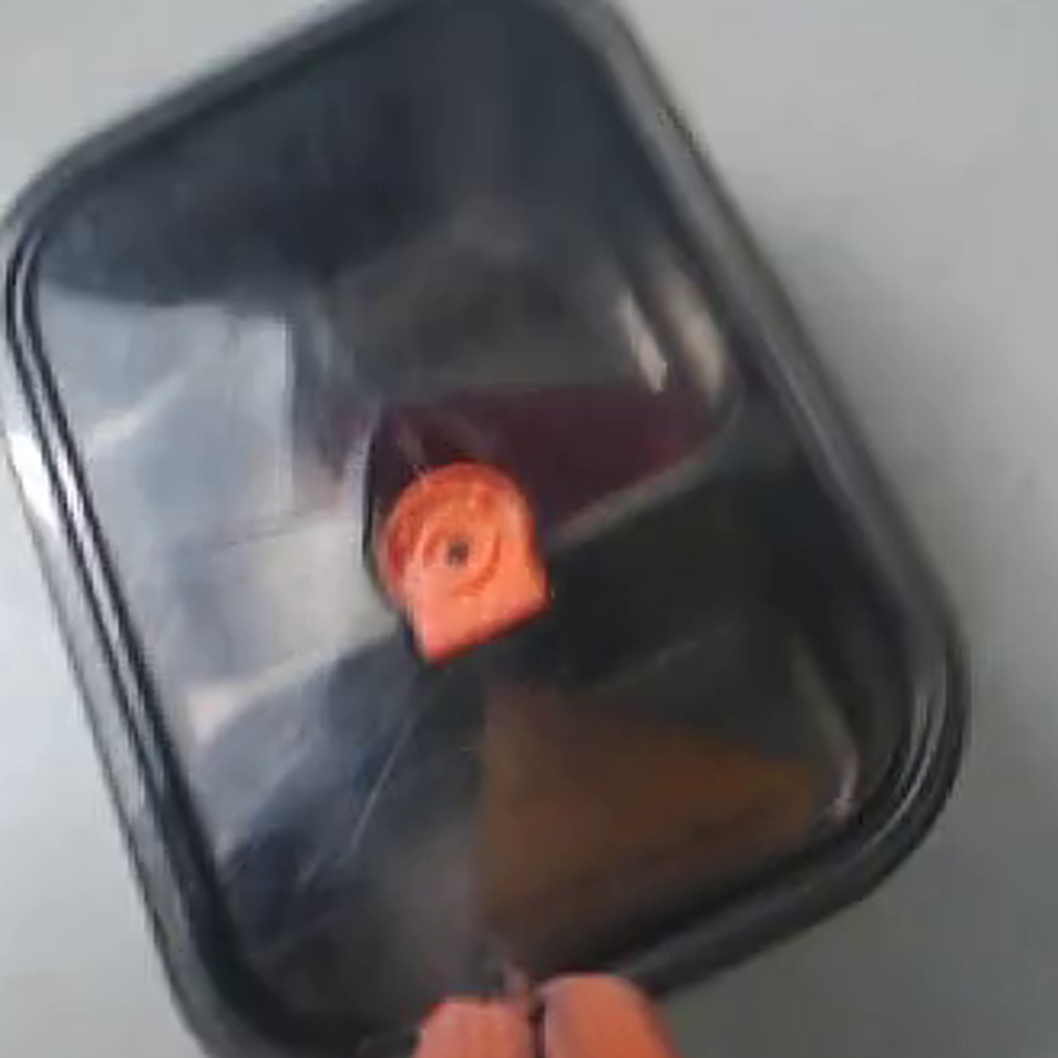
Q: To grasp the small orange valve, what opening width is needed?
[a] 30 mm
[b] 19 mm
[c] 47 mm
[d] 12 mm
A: a
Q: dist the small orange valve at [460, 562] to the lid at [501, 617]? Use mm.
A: 14 mm
